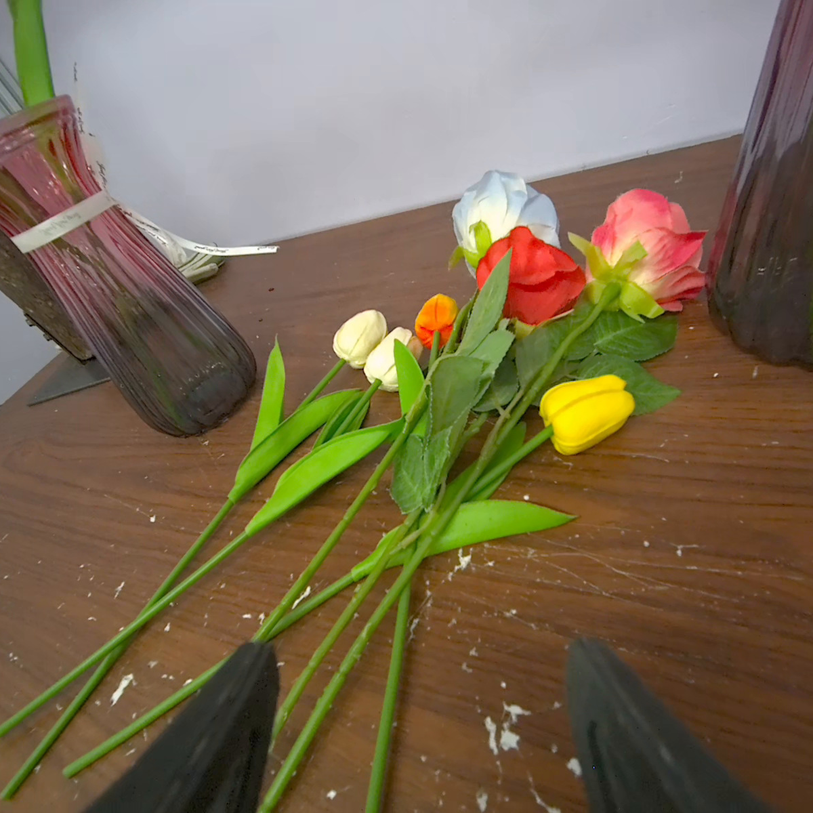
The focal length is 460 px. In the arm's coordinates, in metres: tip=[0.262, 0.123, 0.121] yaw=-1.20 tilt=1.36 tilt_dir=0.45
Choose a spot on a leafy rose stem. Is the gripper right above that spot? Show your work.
Leafy rose stem: pixel (442, 517)
Going straight down, the gripper lands at: (515, 801)
Gap right in the image ≈ -0.012 m
Gap up in the image ≈ 0.104 m
Image right, in the arm's axes = (cos(yaw), sin(yaw)) = (cos(-1.20), sin(-1.20)) = (0.362, -0.932)
Image up, in the arm's axes = (-sin(yaw), cos(yaw)) = (0.932, 0.362)
Move = gap right × image right + gap up × image up = -0.012 × (0.362, -0.932) + 0.104 × (0.932, 0.362) = (0.093, 0.049) m
New position = tip + move = (0.262, 0.123) + (0.093, 0.049) = (0.355, 0.172) m
Distance to move = √(0.093² + 0.049²) = 0.105 m
Lined up (within 0.02 m)? 0.105 ≥ 0.02, so no
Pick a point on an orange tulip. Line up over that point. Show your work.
Orange tulip: pixel (437, 314)
Going straight down, the gripper lands at: (515, 801)
Gap right in the image ≈ 0.002 m
Gap up in the image ≈ 0.251 m
Image right, in the arm's axes = (cos(yaw), sin(yaw)) = (cos(-1.20), sin(-1.20)) = (0.362, -0.932)
Image up, in the arm's axes = (-sin(yaw), cos(yaw)) = (0.932, 0.362)
Move = gap right × image right + gap up × image up = 0.002 × (0.362, -0.932) + 0.251 × (0.932, 0.362) = (0.235, 0.089) m
New position = tip + move = (0.262, 0.123) + (0.235, 0.089) = (0.497, 0.212) m
Distance to move = √(0.235² + 0.089²) = 0.251 m
Lined up before moving (within 0.02 m)? 0.251 ≥ 0.02, so no
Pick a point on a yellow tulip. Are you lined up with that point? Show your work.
Yellow tulip: pixel (586, 408)
Going straight down, the gripper lands at: (515, 801)
Gap right in the image ≈ 0.069 m
Gap up in the image ≈ 0.134 m
Image right, in the arm's axes = (cos(yaw), sin(yaw)) = (cos(-1.20), sin(-1.20)) = (0.362, -0.932)
Image up, in the arm's axes = (-sin(yaw), cos(yaw)) = (0.932, 0.362)
Move = gap right × image right + gap up × image up = 0.069 × (0.362, -0.932) + 0.134 × (0.932, 0.362) = (0.150, -0.016) m
New position = tip + move = (0.262, 0.123) + (0.150, -0.016) = (0.412, 0.107) m
Distance to move = √(0.150² + (-0.016)²) = 0.151 m
Lined up (within 0.02 m)? 0.151 ≥ 0.02, so no
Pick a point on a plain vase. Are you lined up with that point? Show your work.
Plain vase: pixel (175, 357)
Going straight down, the gripper lands at: (515, 801)
Gap right in the image ≈ -0.199 m
Gap up in the image ≈ 0.253 m
Image right, in the arm's axes = (cos(yaw), sin(yaw)) = (cos(-1.20), sin(-1.20)) = (0.362, -0.932)
Image up, in the arm's axes = (-sin(yaw), cos(yaw)) = (0.932, 0.362)
Move = gap right × image right + gap up × image up = -0.199 × (0.362, -0.932) + 0.253 × (0.932, 0.362) = (0.164, 0.277) m
New position = tip + move = (0.262, 0.123) + (0.164, 0.277) = (0.426, 0.400) m
Distance to move = √(0.164² + 0.277²) = 0.322 m
Lined up (within 0.02 m)? 0.322 ≥ 0.02, so no
